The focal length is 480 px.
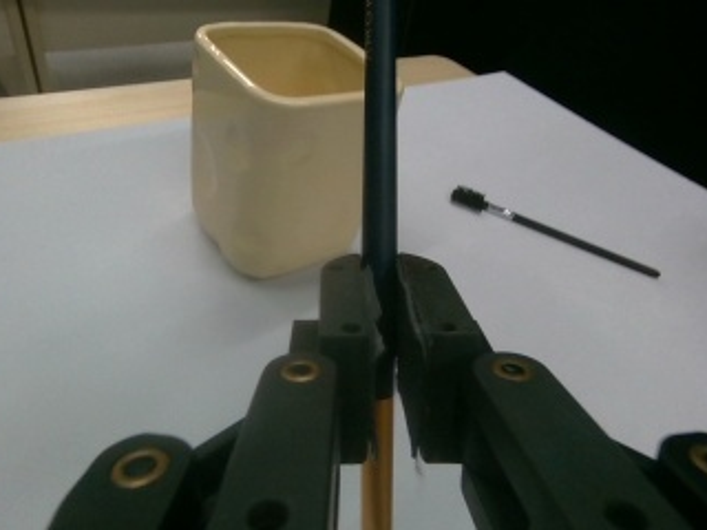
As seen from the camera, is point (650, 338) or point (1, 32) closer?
point (650, 338)

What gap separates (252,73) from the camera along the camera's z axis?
0.25 meters

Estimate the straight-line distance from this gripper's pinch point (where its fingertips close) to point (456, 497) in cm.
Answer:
13.5

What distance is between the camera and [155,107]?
0.40 m

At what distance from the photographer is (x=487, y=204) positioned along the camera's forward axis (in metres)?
0.37

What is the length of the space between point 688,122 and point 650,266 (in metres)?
0.80

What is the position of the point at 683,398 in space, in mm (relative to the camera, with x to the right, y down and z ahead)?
(188, 76, 280)

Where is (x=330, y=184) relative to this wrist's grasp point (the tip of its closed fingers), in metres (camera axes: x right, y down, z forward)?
(-0.017, -0.046, 0.119)

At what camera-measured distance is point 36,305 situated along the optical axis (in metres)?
0.22

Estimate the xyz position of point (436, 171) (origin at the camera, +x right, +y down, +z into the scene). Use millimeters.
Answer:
(68, -77, 398)

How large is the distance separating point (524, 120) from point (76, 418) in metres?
0.49

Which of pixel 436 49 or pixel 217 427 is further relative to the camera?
pixel 436 49

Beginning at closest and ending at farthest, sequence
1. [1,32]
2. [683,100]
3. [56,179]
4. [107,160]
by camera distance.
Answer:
1. [56,179]
2. [107,160]
3. [683,100]
4. [1,32]

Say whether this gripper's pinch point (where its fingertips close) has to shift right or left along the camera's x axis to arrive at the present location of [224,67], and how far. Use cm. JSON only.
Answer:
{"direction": "left", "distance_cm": 6.0}

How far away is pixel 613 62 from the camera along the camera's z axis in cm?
104.5

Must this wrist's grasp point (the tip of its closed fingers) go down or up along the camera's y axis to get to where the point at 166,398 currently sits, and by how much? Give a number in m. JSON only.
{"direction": "down", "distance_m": 0.052}

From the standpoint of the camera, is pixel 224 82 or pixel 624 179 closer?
pixel 224 82

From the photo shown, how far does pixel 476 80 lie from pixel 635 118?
66.9 cm

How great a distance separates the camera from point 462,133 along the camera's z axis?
460mm

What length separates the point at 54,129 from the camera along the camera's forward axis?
0.35 m

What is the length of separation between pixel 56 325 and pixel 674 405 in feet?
1.07

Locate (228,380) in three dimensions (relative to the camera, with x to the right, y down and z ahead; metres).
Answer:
(-0.057, 0.053, 0.217)

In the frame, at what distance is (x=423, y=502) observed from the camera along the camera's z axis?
20.0 cm

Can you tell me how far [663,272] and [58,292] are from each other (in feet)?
1.33

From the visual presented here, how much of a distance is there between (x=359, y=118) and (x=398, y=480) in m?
0.16

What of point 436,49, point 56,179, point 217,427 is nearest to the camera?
point 217,427

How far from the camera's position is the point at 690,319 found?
33.6 cm
